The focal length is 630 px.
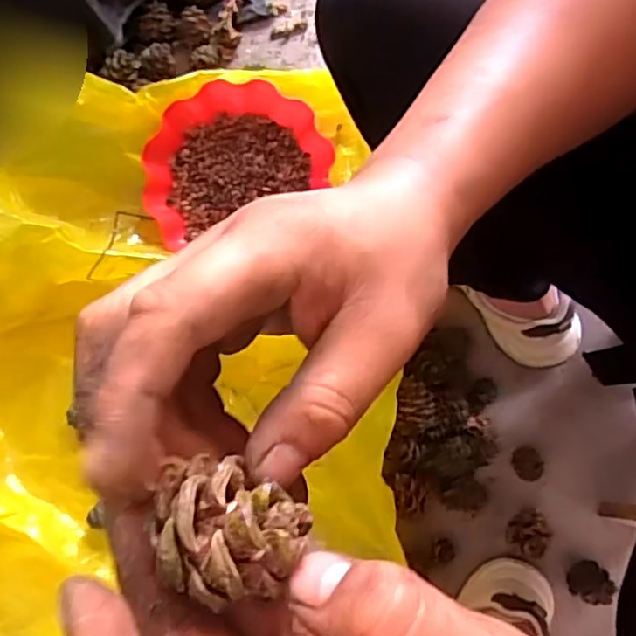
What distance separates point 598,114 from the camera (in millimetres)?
313

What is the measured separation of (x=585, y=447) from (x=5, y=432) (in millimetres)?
712

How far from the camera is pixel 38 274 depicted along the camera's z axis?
75.8cm

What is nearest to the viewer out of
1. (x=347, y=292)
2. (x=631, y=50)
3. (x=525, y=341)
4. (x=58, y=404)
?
(x=347, y=292)

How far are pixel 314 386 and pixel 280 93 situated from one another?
691mm

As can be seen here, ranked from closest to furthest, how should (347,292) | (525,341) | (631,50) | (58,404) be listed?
(347,292), (631,50), (525,341), (58,404)

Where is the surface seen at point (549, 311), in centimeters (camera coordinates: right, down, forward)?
(25.1, -0.7, 68.6)

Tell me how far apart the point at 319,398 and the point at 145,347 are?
0.176ft

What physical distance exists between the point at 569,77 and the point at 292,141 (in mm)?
567

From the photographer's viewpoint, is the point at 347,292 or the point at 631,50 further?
the point at 631,50

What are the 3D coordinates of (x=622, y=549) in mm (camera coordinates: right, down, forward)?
(350, 266, 729)

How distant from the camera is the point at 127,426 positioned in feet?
0.507

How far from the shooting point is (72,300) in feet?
2.602

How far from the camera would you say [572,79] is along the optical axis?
0.286 metres

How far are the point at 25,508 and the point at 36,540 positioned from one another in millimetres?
41

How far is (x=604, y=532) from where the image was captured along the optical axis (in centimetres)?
73.8

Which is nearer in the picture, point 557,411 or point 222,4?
point 557,411

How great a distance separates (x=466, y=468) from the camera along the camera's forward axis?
2.377 ft

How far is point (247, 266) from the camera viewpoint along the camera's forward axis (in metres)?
0.176

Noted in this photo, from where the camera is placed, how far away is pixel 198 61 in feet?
2.867

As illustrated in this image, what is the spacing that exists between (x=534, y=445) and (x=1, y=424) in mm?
654

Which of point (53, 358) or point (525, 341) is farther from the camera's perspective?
point (53, 358)

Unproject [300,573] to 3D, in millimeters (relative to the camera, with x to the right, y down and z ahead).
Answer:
(-4, 67, 166)
